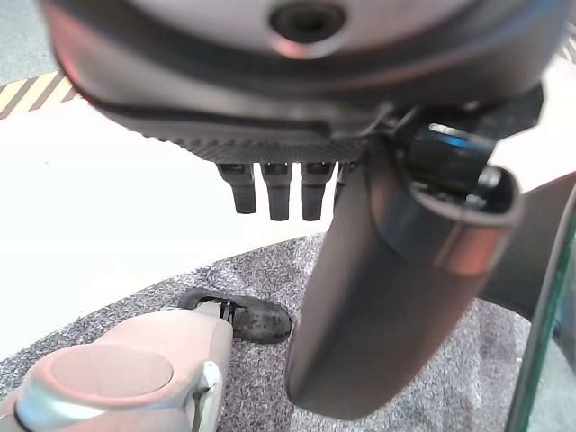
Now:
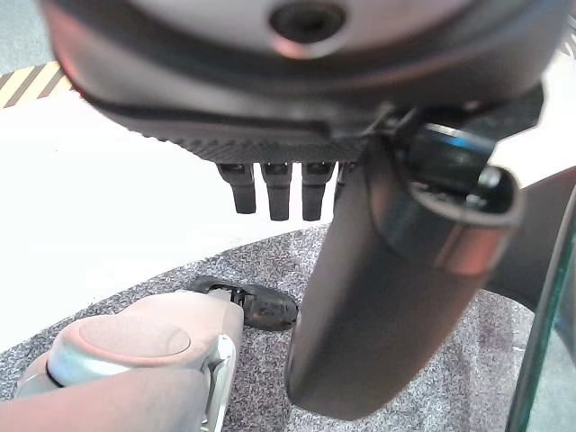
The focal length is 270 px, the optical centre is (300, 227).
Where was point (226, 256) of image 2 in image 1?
[217, 267]
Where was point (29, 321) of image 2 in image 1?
[17, 336]
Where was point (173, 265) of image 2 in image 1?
[163, 278]
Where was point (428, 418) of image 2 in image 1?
out of view
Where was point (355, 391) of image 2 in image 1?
on the gripper
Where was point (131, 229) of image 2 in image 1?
[121, 241]
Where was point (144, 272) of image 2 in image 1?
[133, 284]
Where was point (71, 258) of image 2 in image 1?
[60, 271]
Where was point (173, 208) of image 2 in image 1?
[163, 218]
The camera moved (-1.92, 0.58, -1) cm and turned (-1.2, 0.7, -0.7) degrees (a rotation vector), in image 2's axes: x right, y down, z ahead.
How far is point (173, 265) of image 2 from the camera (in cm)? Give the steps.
Match in image 1: (163, 278)
Lens distortion: small
Without the rotation = (163, 278) rotated by (1.2, -0.7, 0.7) degrees = (159, 271)
Parallax in x = 159 − 173 = -14 px
Pixels from centre = 159 − 300 = -141 px
Depth = (focal length × move right − pixels from centre × move ahead) ÷ parallax = (270 × (-1.92) − (-141) × (-1)) ÷ (-14) = (-518.4 − 141) ÷ (-14) = -659.4 ÷ (-14) = 47.1 cm
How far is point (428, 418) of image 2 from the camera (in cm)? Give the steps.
Match in image 1: out of view, so can't triangulate
Estimated depth ≈ 47.4 cm
